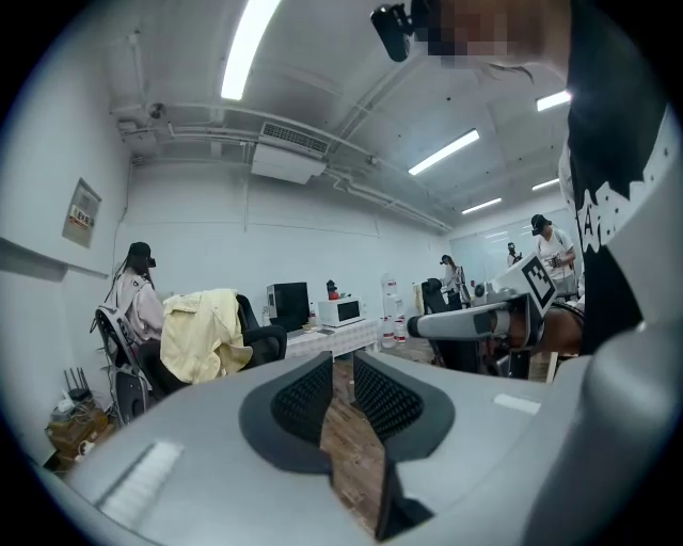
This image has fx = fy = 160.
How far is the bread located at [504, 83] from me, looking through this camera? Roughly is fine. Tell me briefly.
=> I can't see the bread here.
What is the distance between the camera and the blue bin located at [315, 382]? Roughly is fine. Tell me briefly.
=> I can't spot any blue bin.
